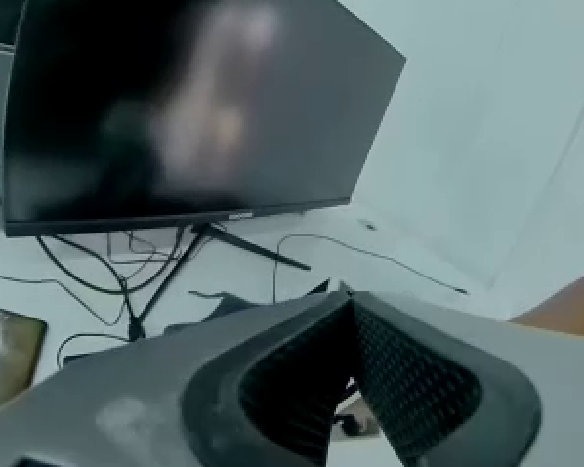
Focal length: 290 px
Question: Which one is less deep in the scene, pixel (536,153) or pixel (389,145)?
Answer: Pixel (536,153)

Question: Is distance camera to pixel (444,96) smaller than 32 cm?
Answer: No

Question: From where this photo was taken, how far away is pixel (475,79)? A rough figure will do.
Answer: About 70 cm

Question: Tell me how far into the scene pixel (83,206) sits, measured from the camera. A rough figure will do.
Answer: About 29 cm

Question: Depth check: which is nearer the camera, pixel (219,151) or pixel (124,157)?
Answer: Pixel (124,157)

